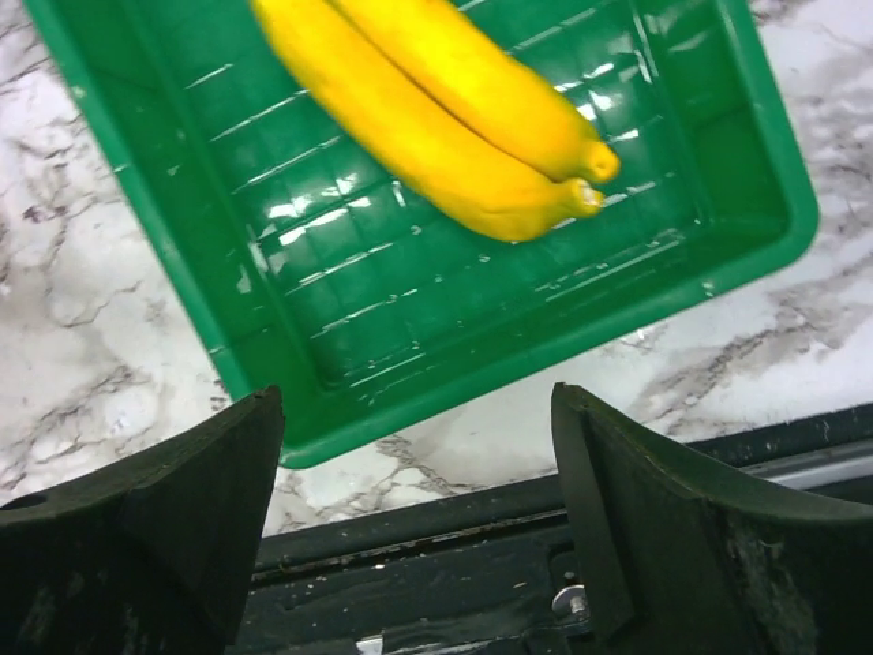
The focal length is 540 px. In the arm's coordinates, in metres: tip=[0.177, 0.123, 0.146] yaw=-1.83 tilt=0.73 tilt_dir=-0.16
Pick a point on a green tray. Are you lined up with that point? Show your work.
Green tray: at (325, 285)
Going straight down, the gripper lands at: (453, 332)
Gap right in the image ≈ -0.066 m
Gap up in the image ≈ 0.025 m
Image right, in the arm's axes = (cos(yaw), sin(yaw)) = (cos(-1.83), sin(-1.83)) = (-0.256, -0.967)
Image up, in the arm's axes = (-sin(yaw), cos(yaw)) = (0.967, -0.256)
Move = gap right × image right + gap up × image up = -0.066 × (-0.256, -0.967) + 0.025 × (0.967, -0.256) = (0.041, 0.057) m
Target = tip + move = (0.177, 0.123) + (0.041, 0.057) = (0.218, 0.180) m
Distance to move = √(0.041² + 0.057²) = 0.070 m
Lined up (within 0.02 m)? 0.070 ≥ 0.02, so no
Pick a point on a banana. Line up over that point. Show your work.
Banana: at (493, 92)
Going straight down, the gripper lands at: (453, 332)
Gap right in the image ≈ 0.021 m
Gap up in the image ≈ 0.106 m
Image right, in the arm's axes = (cos(yaw), sin(yaw)) = (cos(-1.83), sin(-1.83)) = (-0.256, -0.967)
Image up, in the arm's axes = (-sin(yaw), cos(yaw)) = (0.967, -0.256)
Move = gap right × image right + gap up × image up = 0.021 × (-0.256, -0.967) + 0.106 × (0.967, -0.256) = (0.097, -0.047) m
Target = tip + move = (0.177, 0.123) + (0.097, -0.047) = (0.274, 0.076) m
Distance to move = √(0.097² + (-0.047)²) = 0.108 m
Already lined up (within 0.02 m)? 0.108 ≥ 0.02, so no
